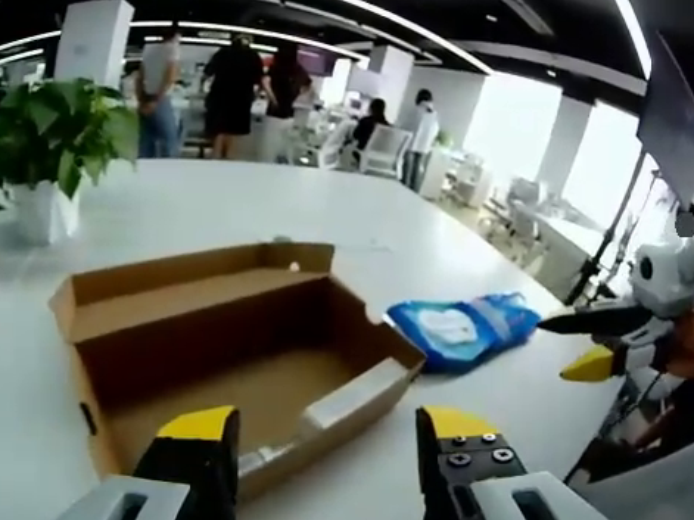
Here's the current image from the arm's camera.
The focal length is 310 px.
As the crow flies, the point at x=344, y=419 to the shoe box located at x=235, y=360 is sixteen centimetres.
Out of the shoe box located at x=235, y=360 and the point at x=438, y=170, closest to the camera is the shoe box located at x=235, y=360.
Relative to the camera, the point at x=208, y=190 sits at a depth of seventy-three centimetres.
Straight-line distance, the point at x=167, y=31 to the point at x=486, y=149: five hundred twelve centimetres.
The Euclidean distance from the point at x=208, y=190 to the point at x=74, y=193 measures forty-three centimetres.
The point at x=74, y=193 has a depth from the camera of thirty centimetres.
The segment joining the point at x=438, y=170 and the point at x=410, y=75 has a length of three hundred sixty-nine centimetres.
